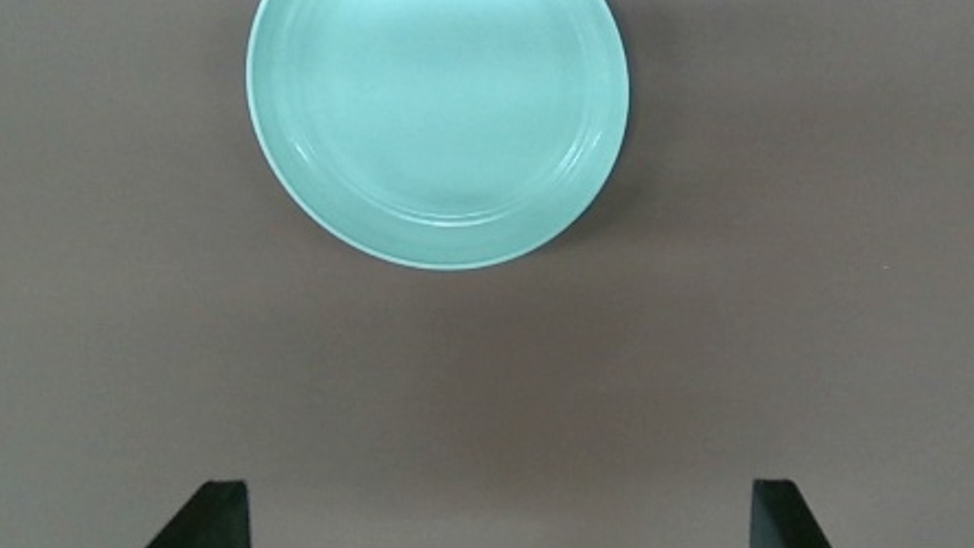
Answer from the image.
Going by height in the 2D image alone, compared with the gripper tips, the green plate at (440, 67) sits higher.
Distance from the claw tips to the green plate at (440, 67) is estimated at 32.0 centimetres.
